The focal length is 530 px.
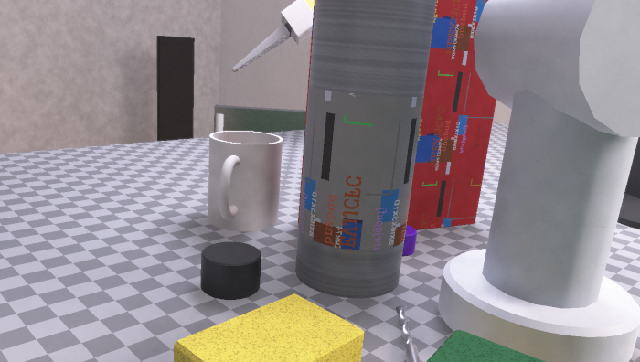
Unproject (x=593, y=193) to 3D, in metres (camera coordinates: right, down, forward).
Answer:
(0.166, 0.008, 0.322)

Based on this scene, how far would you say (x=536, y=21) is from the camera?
0.312 meters

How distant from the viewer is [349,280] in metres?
0.403

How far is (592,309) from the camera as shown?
344 millimetres

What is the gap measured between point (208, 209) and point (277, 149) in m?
0.096

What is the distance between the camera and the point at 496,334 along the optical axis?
334 millimetres

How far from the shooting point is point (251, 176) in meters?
0.513

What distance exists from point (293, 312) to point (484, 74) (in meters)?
0.211

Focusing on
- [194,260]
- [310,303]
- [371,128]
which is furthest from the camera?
[194,260]

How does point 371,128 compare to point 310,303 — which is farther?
point 371,128

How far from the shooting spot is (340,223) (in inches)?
15.47

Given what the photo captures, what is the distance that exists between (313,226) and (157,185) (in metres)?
0.320

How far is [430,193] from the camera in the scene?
0.566 metres

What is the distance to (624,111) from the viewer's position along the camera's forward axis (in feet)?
0.958

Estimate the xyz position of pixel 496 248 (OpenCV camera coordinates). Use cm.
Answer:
(12.0, 4.6, 36.3)

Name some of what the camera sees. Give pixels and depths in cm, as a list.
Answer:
- sponge (268, 360): 26.3 cm
- cylinder (230, 271): 38.1 cm
- mug (246, 180): 51.2 cm

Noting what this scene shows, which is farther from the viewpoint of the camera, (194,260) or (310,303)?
(194,260)

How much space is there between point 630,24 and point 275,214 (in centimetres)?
35.8
